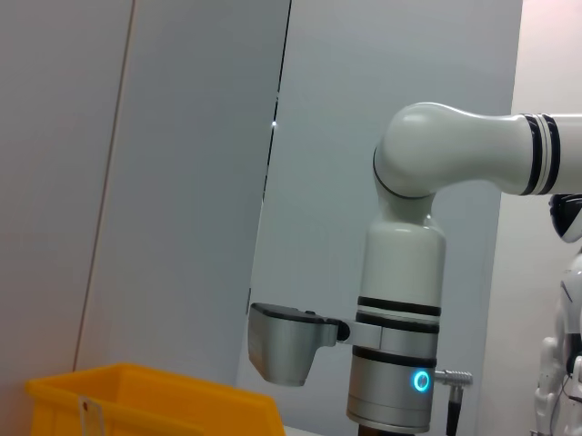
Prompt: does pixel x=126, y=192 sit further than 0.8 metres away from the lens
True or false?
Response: False.

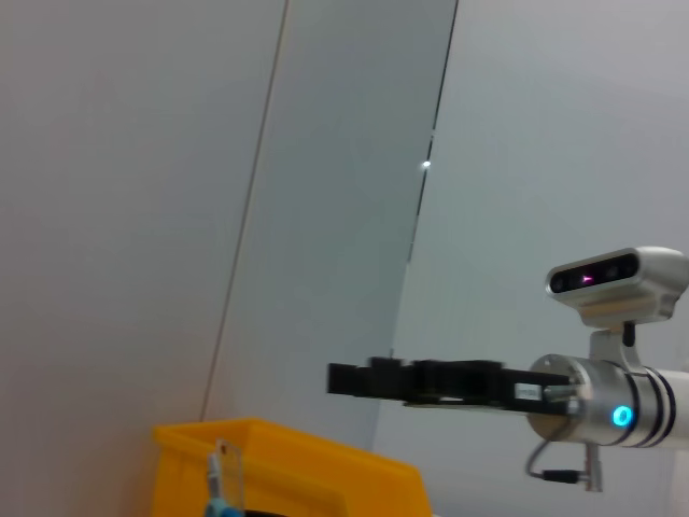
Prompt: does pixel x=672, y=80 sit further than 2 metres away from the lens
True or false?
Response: False.

